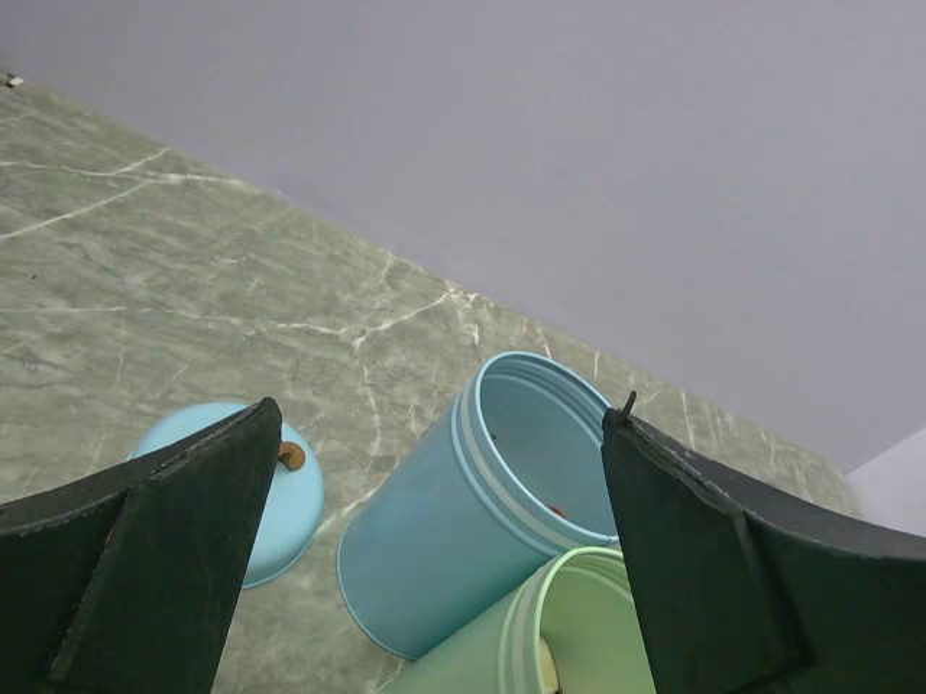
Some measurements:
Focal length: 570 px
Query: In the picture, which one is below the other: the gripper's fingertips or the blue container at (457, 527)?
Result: the blue container at (457, 527)
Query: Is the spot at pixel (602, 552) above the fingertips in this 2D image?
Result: no
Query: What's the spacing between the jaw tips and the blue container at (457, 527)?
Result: 4.9 inches
